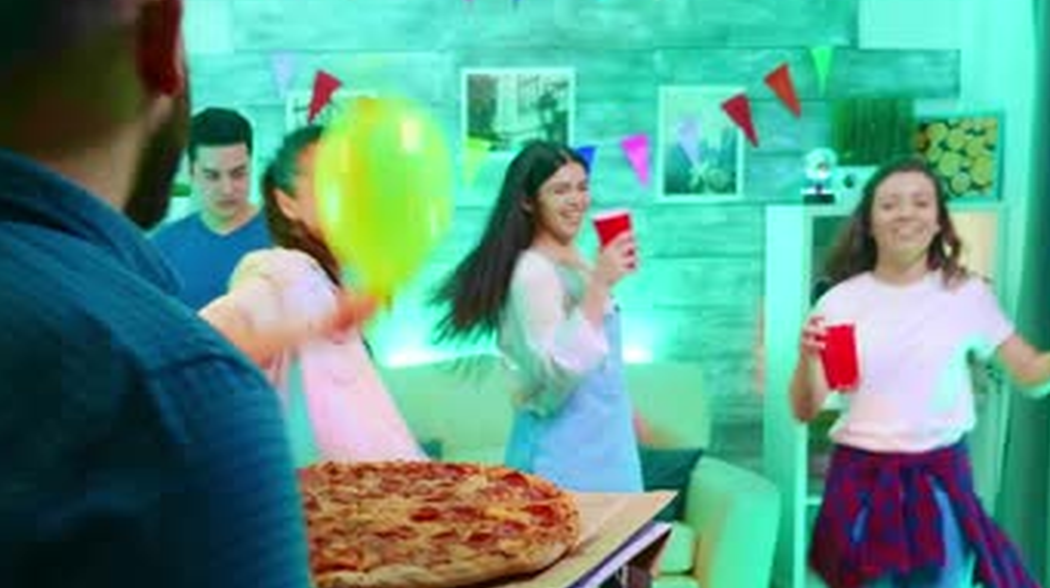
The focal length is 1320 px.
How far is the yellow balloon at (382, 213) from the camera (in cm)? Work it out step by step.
Edge pixels: (382, 96), (382, 305)
Real size: about 31.7 cm
Size in pixels = 305 - 96 = 209 px
Distance from the camera = focal length * real size / size in pixels = 1320 * 31.7 / 209 = 200.2 cm
